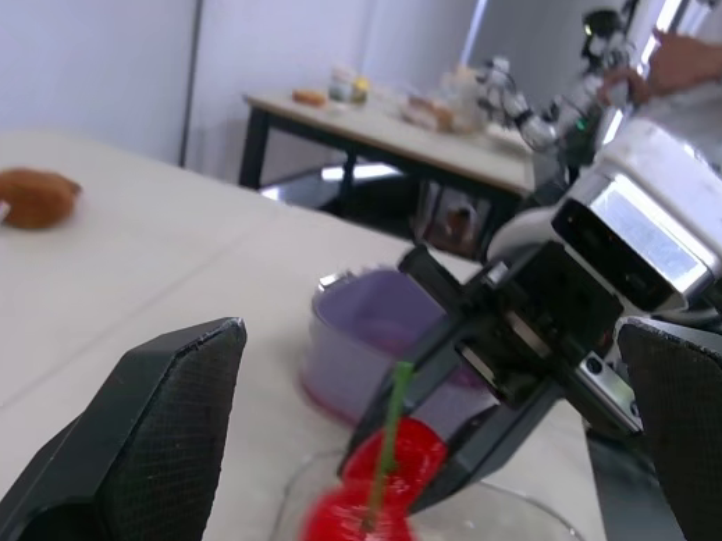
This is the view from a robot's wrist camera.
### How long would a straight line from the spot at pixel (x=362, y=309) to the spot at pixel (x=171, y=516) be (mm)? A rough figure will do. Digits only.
407

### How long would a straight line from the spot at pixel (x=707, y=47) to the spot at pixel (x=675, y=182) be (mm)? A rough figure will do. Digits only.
966

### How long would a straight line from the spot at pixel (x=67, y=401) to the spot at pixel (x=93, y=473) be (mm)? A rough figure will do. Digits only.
337

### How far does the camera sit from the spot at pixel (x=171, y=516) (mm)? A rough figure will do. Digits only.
70

